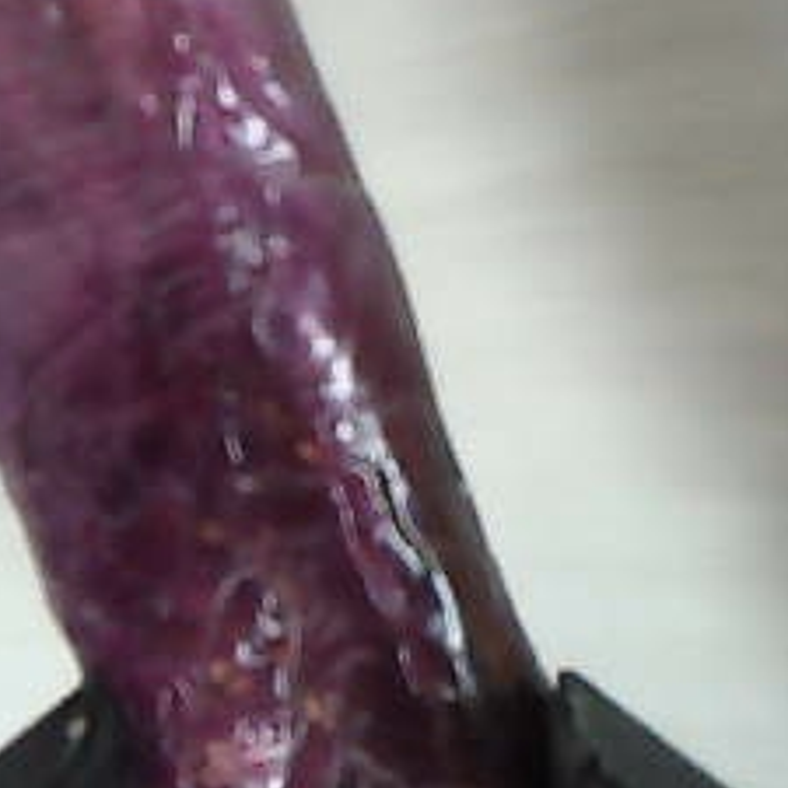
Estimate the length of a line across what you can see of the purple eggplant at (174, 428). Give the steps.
Physical size ~ 3.4 cm
Edges: (8, 485), (419, 345)
Size in pixels = sqrt((419 - 8)**2 + (485 - 345)**2) = 434 px
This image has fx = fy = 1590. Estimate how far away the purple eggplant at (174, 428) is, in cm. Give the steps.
Depth = focal length * physical size / size in pixels = 1590 * 3.4 / 434 = 12.5 cm
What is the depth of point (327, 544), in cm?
11.6
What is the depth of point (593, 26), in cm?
29.0
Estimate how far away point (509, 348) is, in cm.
28.7
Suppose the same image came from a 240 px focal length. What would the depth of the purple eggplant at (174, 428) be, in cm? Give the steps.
Depth = focal length * physical size / size in pixels = 240 * 3.4 / 434 = 1.9 cm
